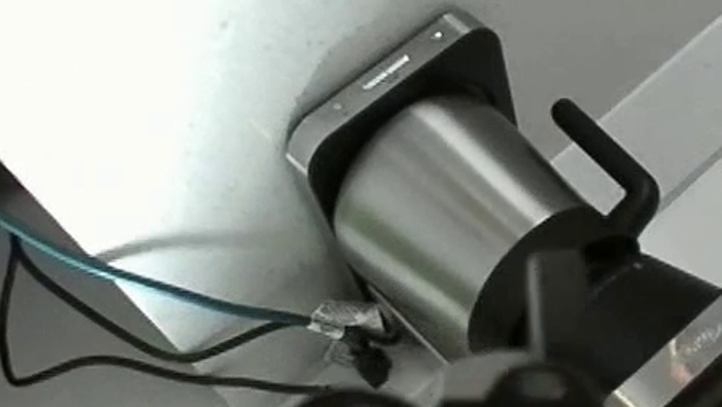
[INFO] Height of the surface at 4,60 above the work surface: 0.000 m.
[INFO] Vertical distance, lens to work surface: 0.529 m.
